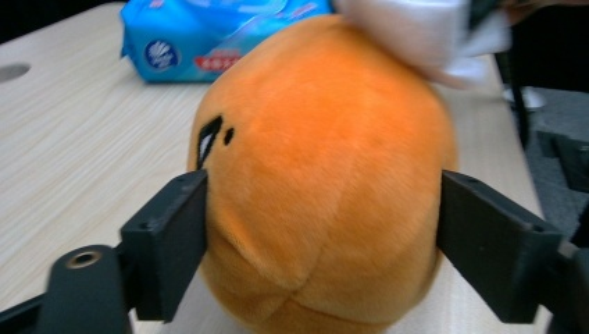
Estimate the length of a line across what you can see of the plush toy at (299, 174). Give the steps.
True size ~ 6.5 cm
Edge pixels: (209, 174), (441, 174)
Size in the image = 441 - 209 = 232 px
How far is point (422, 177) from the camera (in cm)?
8.0
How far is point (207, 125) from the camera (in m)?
0.094
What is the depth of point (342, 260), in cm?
7.2
